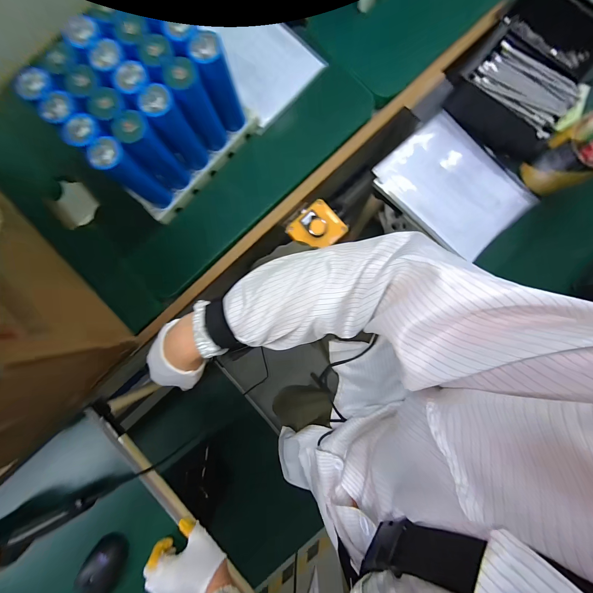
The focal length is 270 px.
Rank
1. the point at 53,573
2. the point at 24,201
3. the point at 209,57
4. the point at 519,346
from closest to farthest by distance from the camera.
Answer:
the point at 519,346
the point at 209,57
the point at 24,201
the point at 53,573

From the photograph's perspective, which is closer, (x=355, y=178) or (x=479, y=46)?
(x=479, y=46)

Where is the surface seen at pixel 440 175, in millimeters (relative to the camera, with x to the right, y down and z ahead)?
(262, -219, 486)

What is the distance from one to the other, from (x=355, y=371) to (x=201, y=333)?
248 mm

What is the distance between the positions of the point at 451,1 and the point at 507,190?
0.36 meters

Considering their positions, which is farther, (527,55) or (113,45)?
(527,55)

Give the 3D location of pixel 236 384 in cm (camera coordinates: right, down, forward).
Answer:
(-26.0, 38.2, 116.7)

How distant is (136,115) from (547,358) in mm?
445

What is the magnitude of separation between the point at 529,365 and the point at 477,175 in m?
0.45

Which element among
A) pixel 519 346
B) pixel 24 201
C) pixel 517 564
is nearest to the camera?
pixel 517 564

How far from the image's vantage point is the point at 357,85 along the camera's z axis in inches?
17.82

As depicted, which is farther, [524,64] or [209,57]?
[524,64]

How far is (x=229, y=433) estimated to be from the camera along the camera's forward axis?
1.06 m

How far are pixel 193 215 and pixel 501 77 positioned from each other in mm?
552

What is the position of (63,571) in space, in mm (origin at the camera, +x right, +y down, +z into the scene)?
(-585, 691, 673)

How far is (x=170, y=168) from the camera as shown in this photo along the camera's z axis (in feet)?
1.29

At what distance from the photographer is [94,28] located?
0.32 metres

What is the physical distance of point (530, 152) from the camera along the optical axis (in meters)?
0.45

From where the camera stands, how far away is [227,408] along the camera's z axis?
108.1cm

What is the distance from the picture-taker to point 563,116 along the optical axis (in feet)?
1.40

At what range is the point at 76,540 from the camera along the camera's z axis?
2.304 ft

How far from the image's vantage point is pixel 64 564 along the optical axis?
680 millimetres

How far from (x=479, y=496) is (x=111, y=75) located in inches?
20.76
